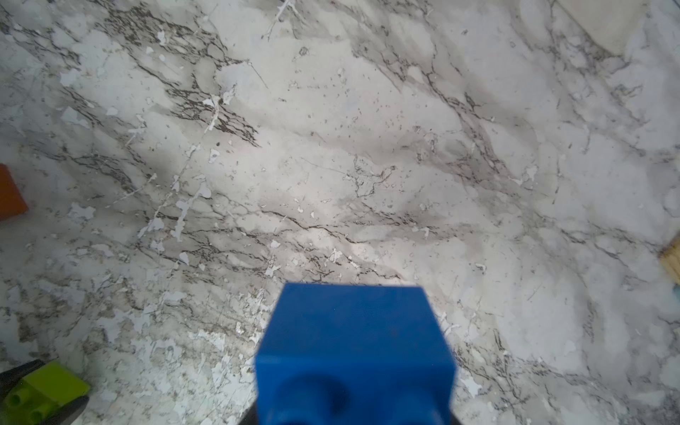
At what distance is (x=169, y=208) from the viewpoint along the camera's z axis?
0.566ft

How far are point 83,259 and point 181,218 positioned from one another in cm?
7.0

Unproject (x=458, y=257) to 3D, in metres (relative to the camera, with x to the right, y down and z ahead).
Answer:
(0.102, 0.037, 0.208)

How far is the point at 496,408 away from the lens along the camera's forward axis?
223 millimetres

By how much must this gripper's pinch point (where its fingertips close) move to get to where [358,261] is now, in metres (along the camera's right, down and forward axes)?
(0.013, -0.013, 0.100)

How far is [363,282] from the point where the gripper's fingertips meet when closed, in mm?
104

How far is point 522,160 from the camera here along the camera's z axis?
21.2cm

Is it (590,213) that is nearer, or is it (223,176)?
(223,176)

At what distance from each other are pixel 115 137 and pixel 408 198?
0.219m

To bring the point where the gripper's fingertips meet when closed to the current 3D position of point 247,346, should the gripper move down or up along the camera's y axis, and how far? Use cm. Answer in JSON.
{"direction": "down", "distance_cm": 4.8}

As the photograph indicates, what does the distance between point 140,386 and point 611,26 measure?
48.1 centimetres

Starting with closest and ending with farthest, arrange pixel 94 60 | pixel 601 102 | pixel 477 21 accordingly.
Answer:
1. pixel 94 60
2. pixel 477 21
3. pixel 601 102

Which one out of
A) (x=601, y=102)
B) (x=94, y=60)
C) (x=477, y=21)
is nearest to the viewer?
(x=94, y=60)

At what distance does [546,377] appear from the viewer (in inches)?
9.02

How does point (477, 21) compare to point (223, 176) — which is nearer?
point (223, 176)

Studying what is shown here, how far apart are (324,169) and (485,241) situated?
153 millimetres

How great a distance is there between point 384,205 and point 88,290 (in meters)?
0.223

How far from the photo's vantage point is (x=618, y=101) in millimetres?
224

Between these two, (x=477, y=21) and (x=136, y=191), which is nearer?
(x=136, y=191)

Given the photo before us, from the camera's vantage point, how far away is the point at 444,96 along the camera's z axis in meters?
0.198

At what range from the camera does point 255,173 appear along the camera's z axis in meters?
0.180

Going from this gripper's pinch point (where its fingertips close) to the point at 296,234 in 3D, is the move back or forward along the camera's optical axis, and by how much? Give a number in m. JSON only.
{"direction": "forward", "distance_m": 0.092}

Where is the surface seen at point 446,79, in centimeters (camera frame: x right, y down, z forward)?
(8.7, -10.2, 19.7)

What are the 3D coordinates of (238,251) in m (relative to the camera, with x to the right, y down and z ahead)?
(-0.079, 0.029, 0.181)

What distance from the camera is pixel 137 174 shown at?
168 millimetres

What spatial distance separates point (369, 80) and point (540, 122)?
15.9 cm

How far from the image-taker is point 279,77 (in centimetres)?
17.8
